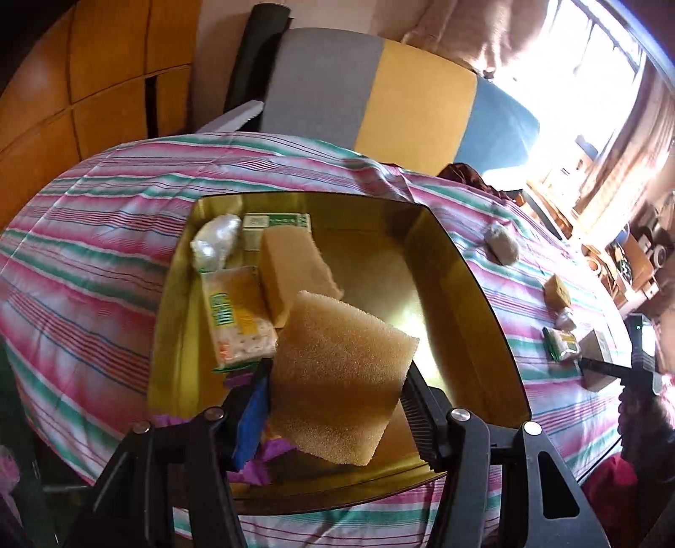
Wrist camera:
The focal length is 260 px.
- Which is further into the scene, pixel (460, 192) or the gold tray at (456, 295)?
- pixel (460, 192)
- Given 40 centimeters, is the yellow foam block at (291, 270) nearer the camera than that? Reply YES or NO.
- YES
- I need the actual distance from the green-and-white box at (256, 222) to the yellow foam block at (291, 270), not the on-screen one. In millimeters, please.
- 91 millimeters
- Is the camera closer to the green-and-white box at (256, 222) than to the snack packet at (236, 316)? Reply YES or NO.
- NO
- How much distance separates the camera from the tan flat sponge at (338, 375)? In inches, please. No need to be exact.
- 4 inches
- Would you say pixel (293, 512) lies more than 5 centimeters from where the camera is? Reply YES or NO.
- YES
